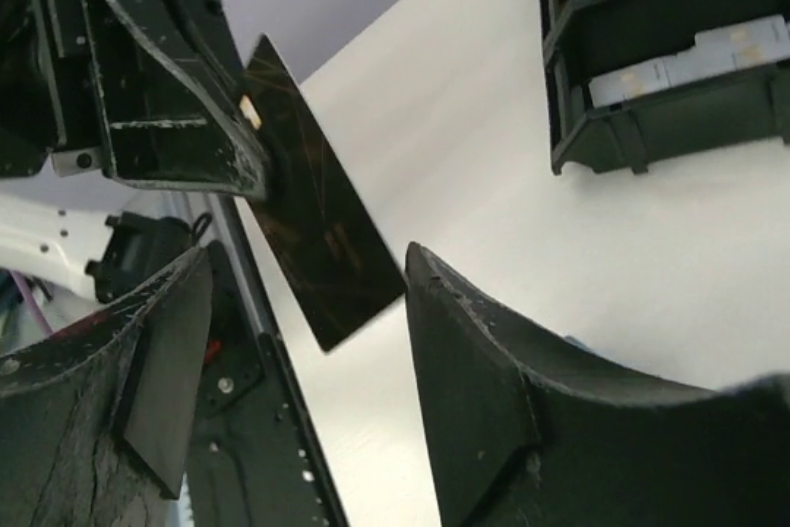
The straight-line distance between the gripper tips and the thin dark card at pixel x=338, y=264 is 18 mm.
